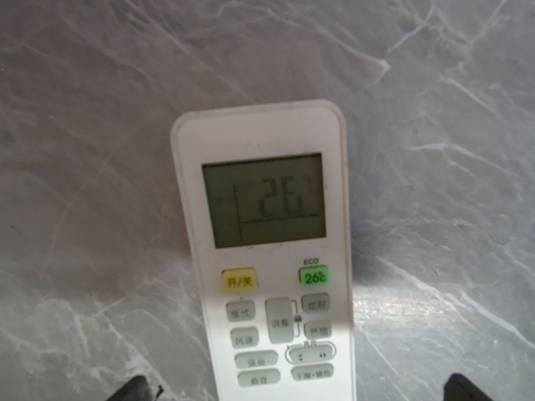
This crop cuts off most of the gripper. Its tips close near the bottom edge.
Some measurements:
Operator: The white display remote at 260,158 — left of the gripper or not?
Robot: Yes
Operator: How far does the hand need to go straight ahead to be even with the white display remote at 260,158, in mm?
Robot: 33
